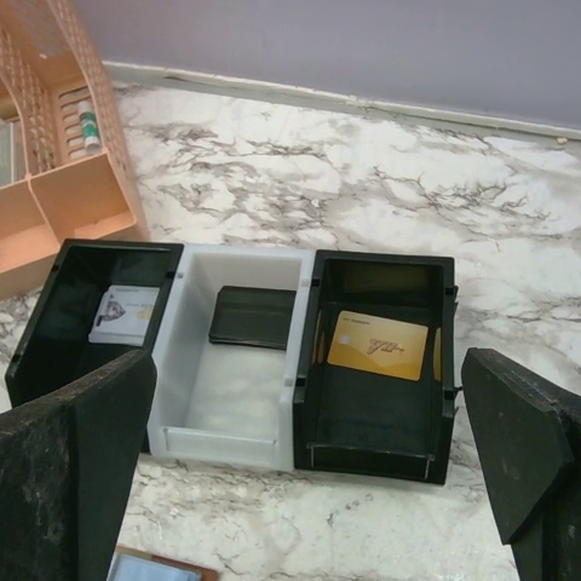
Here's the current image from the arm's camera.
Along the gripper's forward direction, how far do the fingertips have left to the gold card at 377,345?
Approximately 195 millimeters.
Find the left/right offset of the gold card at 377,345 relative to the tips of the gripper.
50 millimeters to the right.
